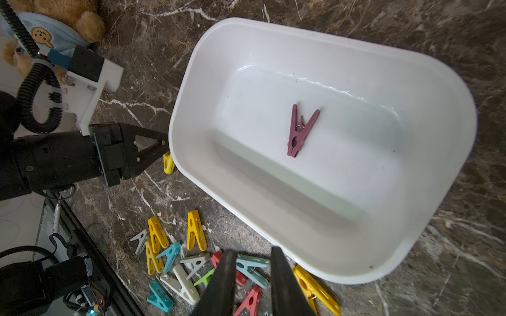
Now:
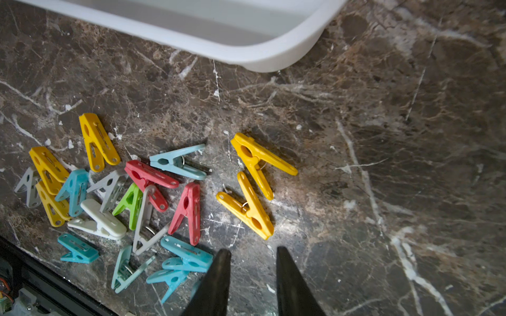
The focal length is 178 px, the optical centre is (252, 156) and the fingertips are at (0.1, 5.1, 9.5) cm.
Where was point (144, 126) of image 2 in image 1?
[229, 230]
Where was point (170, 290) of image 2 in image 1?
out of view
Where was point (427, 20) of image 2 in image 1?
[452, 241]
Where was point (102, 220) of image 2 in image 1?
[185, 286]
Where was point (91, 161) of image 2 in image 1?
[188, 243]
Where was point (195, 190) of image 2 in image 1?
[259, 294]
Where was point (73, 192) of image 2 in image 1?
[170, 258]
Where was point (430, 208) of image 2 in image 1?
out of view
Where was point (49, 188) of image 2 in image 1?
[154, 248]
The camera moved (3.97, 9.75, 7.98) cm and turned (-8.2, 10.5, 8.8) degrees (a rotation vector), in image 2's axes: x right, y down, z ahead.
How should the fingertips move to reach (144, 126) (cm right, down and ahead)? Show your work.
In image 1: (229, 230)
Lens distortion: small, but non-square pixels can throw off triangulation
Depth by eye ~ 17.5 cm
Right of the camera ~ -10.7 cm
Down from the camera ~ -2.8 cm
From the fingertips = (right, down, depth) - fingertips = (-10.7, -2.8, 17.5) - (0.1, 5.1, 9.5) = (-10.8, -7.9, 8.0) cm
Between the fingers? no
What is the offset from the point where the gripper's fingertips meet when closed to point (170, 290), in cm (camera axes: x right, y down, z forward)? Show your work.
In image 1: out of view, so can't triangulate
Depth by eye ~ 18.4 cm
Right of the camera ~ -8.5 cm
Down from the camera ~ 13.0 cm
From the fingertips = (right, down, depth) - fingertips = (-8.5, 13.0, 18.4) - (0.1, 5.1, 9.5) = (-8.6, 7.9, 8.9) cm
Between the fingers? no
